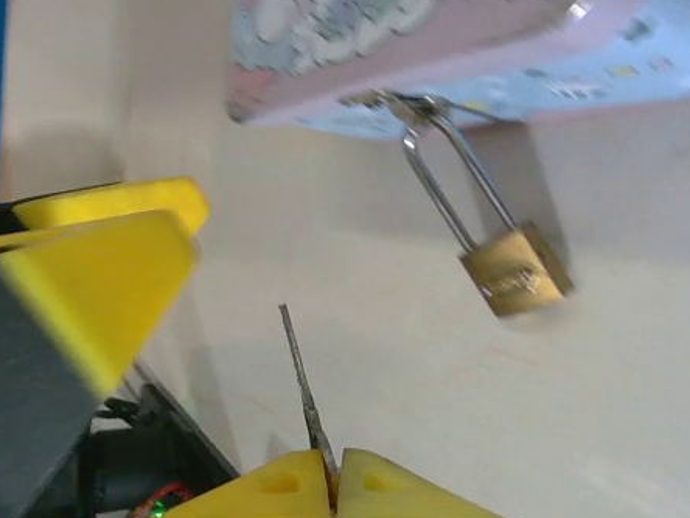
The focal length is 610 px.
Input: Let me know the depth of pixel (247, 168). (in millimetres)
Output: Approximately 410 millimeters.
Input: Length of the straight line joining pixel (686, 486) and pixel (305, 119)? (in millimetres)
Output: ~165 millimeters
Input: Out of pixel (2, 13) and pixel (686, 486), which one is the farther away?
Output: Pixel (2, 13) is further away.
